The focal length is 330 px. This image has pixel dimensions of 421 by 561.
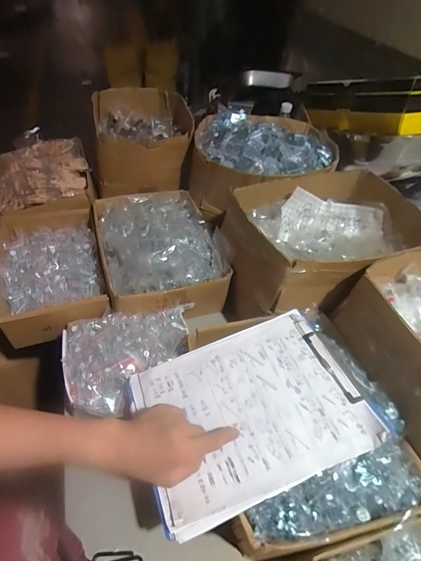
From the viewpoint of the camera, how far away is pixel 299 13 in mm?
1344

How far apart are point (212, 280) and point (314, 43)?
1.12 m

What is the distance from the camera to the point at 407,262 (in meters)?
0.58

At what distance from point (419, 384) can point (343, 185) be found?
0.44 meters

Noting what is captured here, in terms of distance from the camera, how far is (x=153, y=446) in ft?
1.25

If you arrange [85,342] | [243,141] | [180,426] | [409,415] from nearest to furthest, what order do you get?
[180,426], [409,415], [85,342], [243,141]

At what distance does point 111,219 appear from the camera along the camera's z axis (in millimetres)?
749

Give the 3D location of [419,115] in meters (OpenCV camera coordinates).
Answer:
(0.439, -0.354, 0.762)

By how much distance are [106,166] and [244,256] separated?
420 mm

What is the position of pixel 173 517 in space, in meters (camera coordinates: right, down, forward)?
(-0.048, 0.283, 0.387)

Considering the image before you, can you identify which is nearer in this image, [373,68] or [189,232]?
[189,232]

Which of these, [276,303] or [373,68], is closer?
[276,303]

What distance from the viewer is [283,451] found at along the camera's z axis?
0.43 meters

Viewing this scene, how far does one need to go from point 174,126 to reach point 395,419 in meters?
0.88

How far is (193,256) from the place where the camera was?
2.204 feet

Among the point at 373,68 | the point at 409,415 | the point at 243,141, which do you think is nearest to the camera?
the point at 409,415

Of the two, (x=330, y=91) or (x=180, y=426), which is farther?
(x=330, y=91)

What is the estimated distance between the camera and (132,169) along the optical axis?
31.59 inches

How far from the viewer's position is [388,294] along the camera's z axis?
554 mm

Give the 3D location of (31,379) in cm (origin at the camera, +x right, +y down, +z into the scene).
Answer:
(-47.9, 26.0, 81.6)

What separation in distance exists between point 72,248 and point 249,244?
1.326ft

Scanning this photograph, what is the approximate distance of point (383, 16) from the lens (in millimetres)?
1055

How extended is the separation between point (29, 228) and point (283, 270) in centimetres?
60.1
